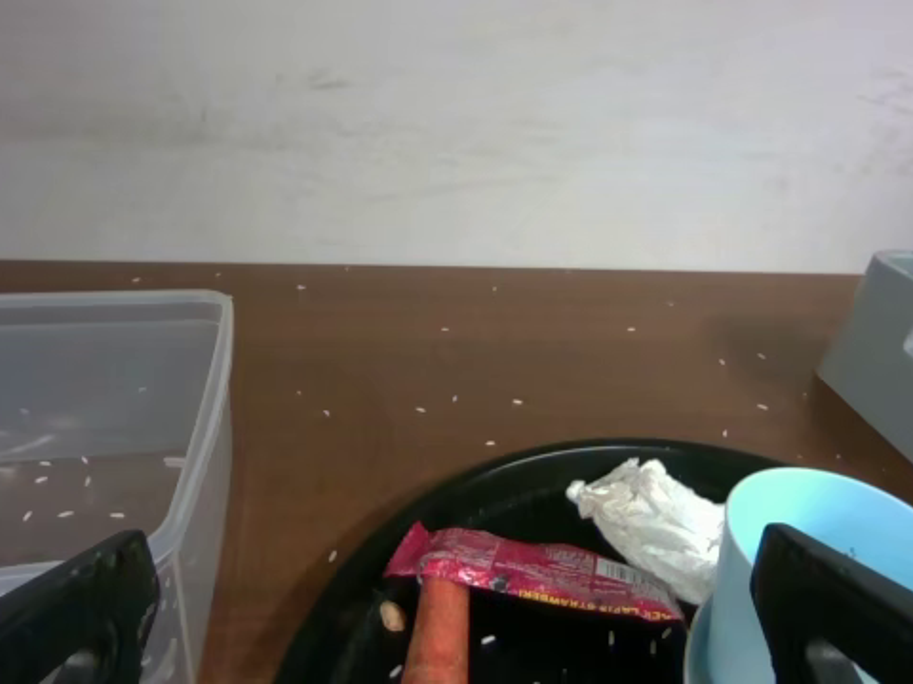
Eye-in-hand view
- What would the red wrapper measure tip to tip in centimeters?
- 12.0 centimeters
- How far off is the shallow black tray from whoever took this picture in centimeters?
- 33.6 centimeters
